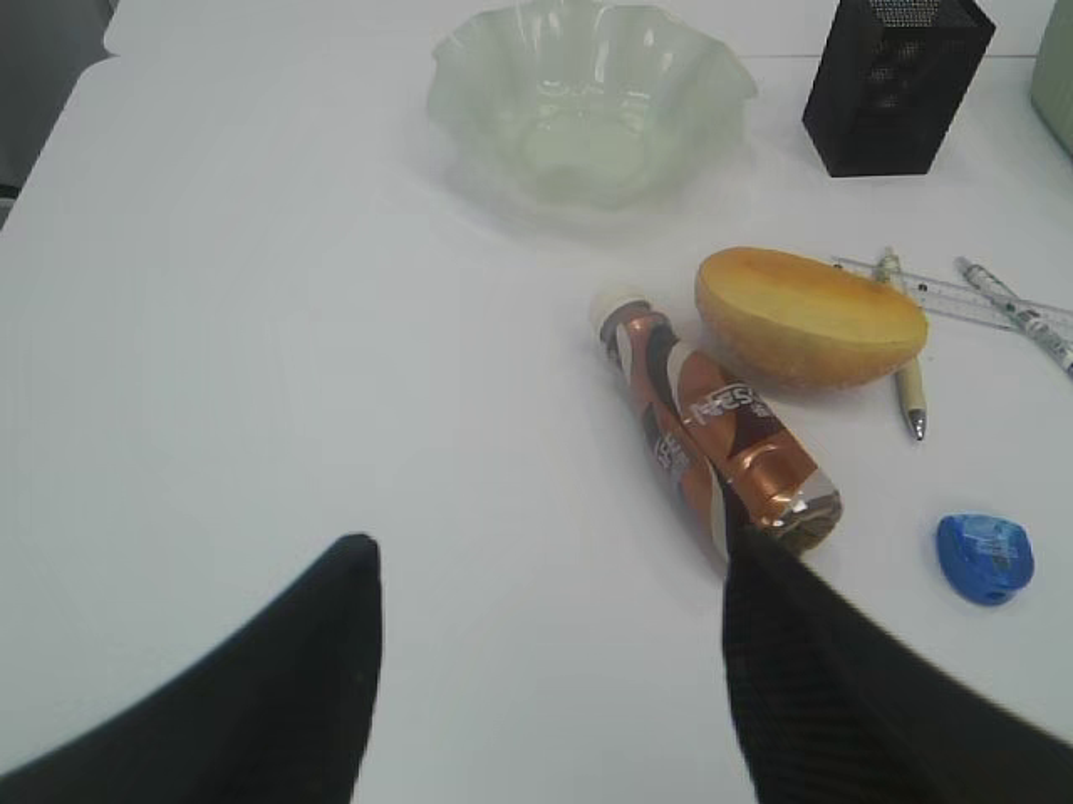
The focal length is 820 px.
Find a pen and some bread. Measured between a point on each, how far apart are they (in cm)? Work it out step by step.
Pen: at (1030, 322), depth: about 48.4 cm
Bread: at (802, 322), depth: about 41.4 cm
Gap in the image plane: about 15.4 cm
Depth gap = 48.4 - 41.4 = 7.0 cm
Distance = sqrt(gap in the image plane^2 + depth gap^2) = sqrt(15.4^2 + 7.0^2) = 16.9 cm
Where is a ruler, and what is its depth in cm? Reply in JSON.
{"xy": [941, 297], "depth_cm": 49.2}
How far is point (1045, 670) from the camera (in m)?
0.36
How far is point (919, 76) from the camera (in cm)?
51.8
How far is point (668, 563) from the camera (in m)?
0.38
